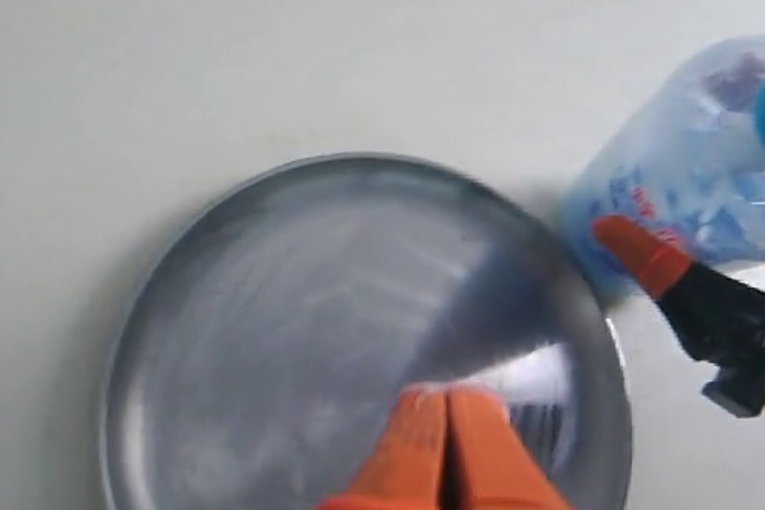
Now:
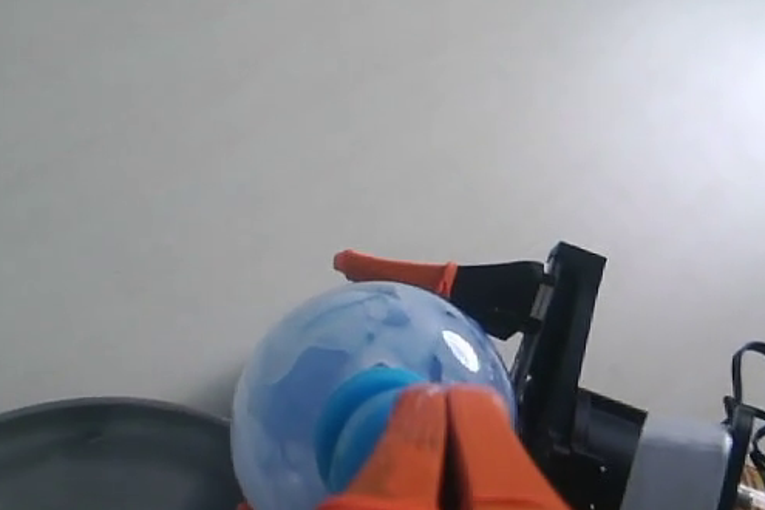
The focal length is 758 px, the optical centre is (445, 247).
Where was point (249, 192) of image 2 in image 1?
[557, 57]
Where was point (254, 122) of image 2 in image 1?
[567, 6]
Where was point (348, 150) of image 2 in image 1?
[637, 48]
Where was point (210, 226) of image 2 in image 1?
[525, 74]
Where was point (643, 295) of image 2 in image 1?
out of view
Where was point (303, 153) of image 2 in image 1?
[602, 40]
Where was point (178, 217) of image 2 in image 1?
[502, 60]
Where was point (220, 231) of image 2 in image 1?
[531, 79]
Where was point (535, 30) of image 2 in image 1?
out of view
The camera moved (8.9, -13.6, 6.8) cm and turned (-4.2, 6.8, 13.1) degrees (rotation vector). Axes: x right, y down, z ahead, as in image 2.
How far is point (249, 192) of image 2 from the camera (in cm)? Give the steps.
Match in image 1: (557, 57)
Lens distortion: small
Corrected for the turn = (557, 57) rotated by (4.2, -6.8, -13.1) degrees = (416, -12)
Disparity in y = -12 - 192 = -204 px
Pixels from centre = -12 - 247 = -259 px
Depth = (focal length * move down - pixels from centre * move ahead) / disparity = (758 * (-13.6) - (-259) * 6.8) / (-204) = (-10308.8 - (-1761.2)) / (-204) = -8547.6 / (-204) = 41.9 cm
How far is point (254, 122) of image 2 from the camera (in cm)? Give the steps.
Match in image 1: (567, 6)
Lens distortion: small
Corrected for the turn = (567, 6) rotated by (4.2, -6.8, -13.1) degrees = (414, -66)
Disparity in y = -66 - 122 = -188 px
Pixels from centre = -66 - 247 = -313 px
Depth = (focal length * move down - pixels from centre * move ahead) / disparity = (758 * (-13.6) - (-313) * 6.8) / (-188) = (-10308.8 - (-2128.4)) / (-188) = -8180.4 / (-188) = 43.5 cm
